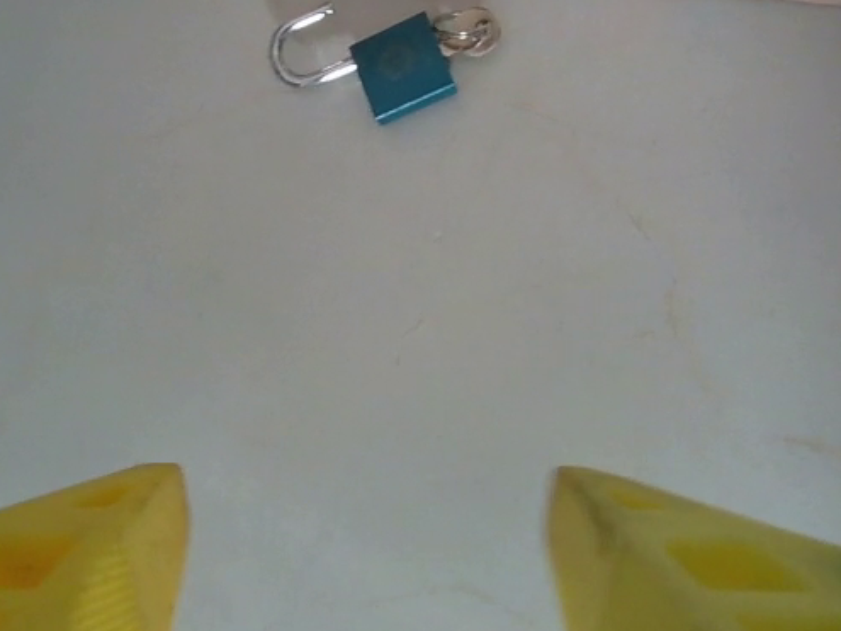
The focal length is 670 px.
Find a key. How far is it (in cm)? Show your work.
Pixel: (471, 29)
Edges: (438, 37), (498, 28)
Size in the image = √((498 - 438)² + (37 - 28)²) = 61 px
True size ≈ 1.7 cm
Depth = focal length · true size / size in the image = 670 · 1.7 / 61 = 18.7 cm
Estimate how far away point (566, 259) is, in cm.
18.0
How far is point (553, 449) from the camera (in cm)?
17.6
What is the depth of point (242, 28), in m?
0.214
